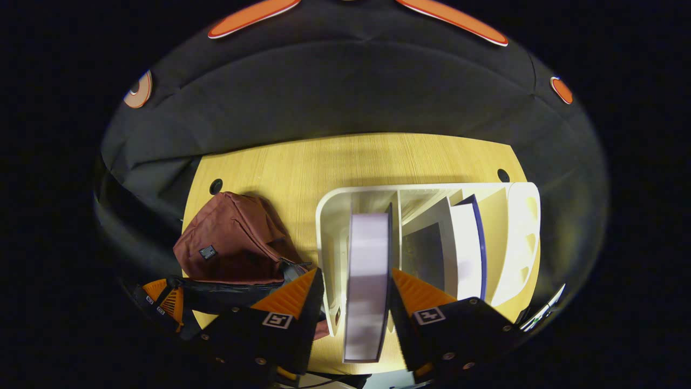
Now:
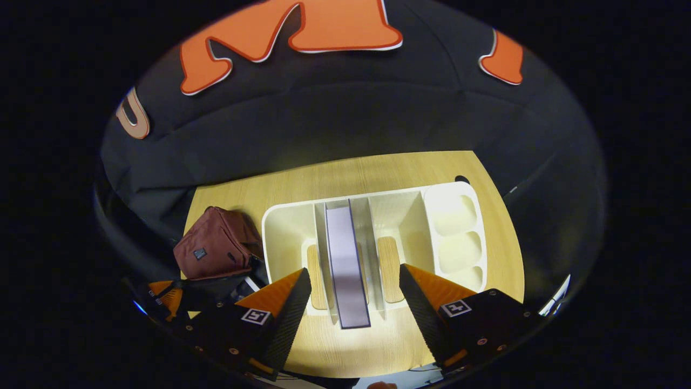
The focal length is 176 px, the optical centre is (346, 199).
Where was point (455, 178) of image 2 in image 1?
[499, 172]
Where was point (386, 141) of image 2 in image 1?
[443, 122]
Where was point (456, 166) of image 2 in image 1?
[498, 159]
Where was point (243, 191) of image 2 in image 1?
[260, 165]
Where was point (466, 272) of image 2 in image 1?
[519, 274]
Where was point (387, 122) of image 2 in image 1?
[456, 103]
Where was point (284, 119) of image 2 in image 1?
[342, 75]
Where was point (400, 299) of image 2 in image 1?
hidden
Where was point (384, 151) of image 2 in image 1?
[435, 132]
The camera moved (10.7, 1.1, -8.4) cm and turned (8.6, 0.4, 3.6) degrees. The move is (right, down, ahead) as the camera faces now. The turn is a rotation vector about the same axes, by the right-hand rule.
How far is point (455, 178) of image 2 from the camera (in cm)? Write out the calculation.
Same point in image 1: (499, 172)
Lens distortion: too large to triangulate
Depth ≈ 48.3 cm
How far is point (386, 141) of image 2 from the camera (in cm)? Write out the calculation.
Same point in image 1: (443, 122)
Lens distortion: too large to triangulate
Depth ≈ 44.3 cm
